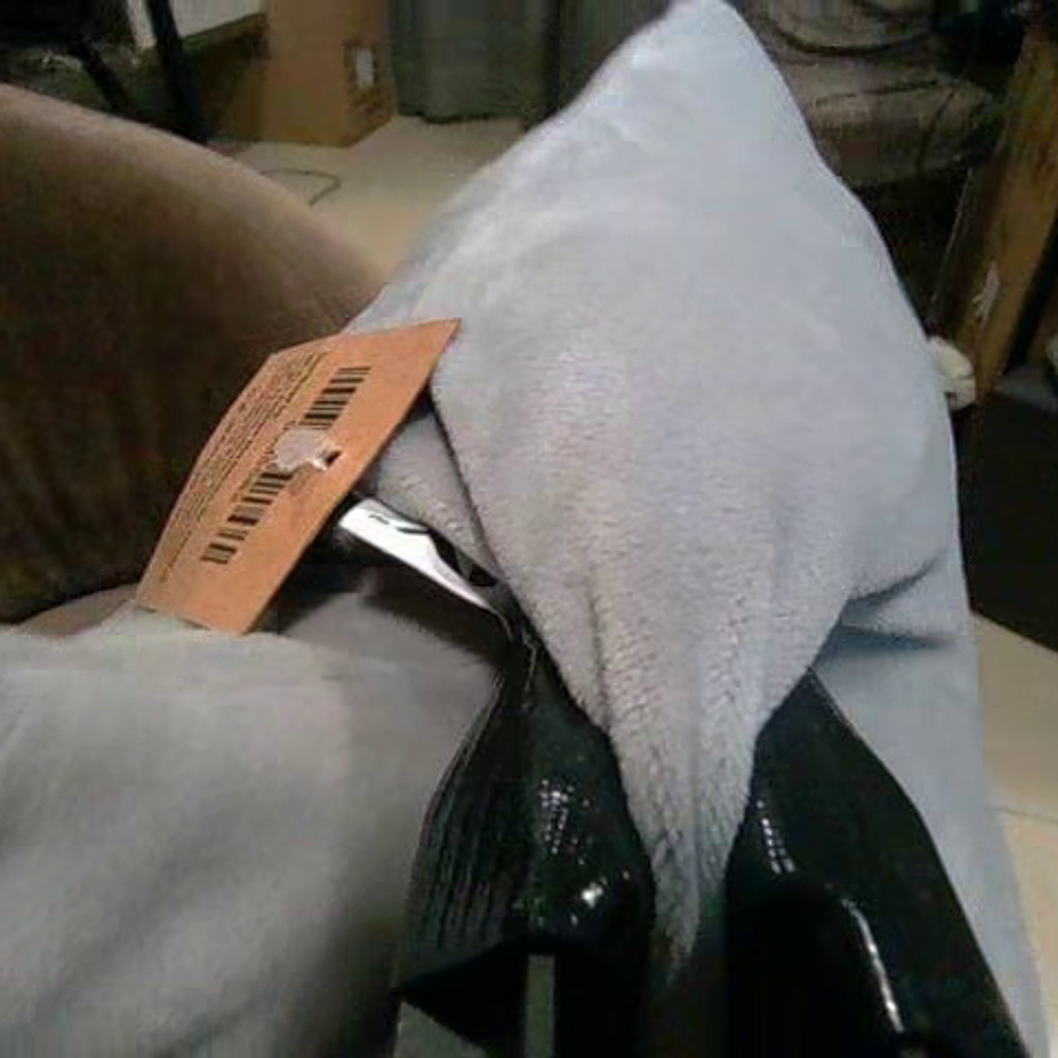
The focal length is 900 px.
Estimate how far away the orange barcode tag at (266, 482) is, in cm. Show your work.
True size ≈ 4.8 cm
Edge pixels: (172, 613), (377, 332)
Size in pixels = √((377 − 172)² + (613 − 332)²) = 348 px
Depth = focal length × true size ÷ size in pixels = 900 × 4.8 ÷ 348 = 12.4 cm
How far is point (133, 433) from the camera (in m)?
0.595
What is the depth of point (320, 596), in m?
0.113
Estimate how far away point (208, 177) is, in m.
0.585
